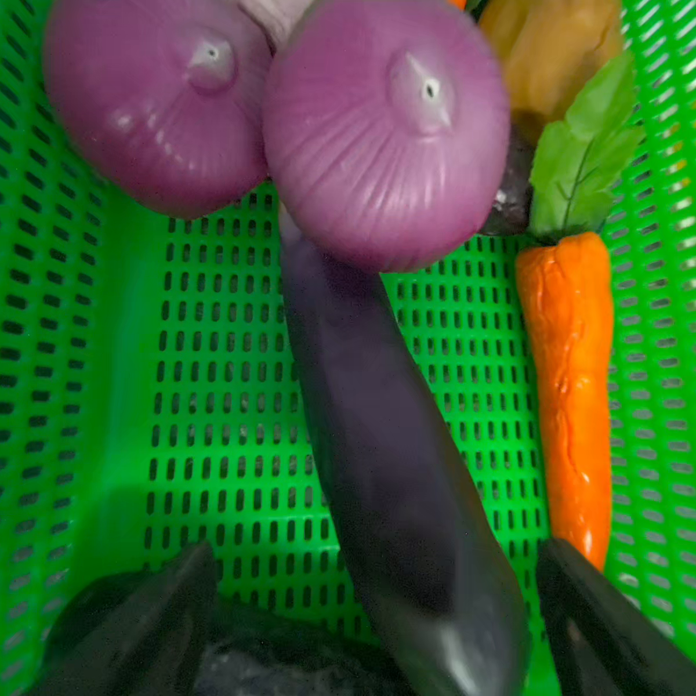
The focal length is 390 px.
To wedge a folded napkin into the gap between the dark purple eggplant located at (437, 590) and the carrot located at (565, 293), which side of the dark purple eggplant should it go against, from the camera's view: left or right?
right
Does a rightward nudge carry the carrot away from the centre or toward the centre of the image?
away from the centre
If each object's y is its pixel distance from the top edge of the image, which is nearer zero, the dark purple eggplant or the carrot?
the carrot
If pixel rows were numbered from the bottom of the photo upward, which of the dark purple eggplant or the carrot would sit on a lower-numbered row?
the dark purple eggplant
